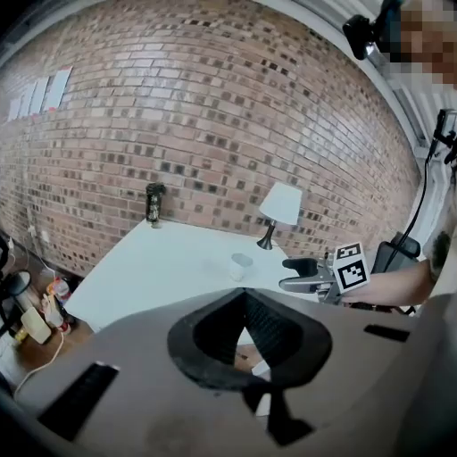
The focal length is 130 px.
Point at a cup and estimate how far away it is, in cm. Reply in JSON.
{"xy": [240, 262], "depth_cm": 44.1}
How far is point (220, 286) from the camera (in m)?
0.408
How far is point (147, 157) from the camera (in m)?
0.558
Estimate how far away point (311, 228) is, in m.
0.962
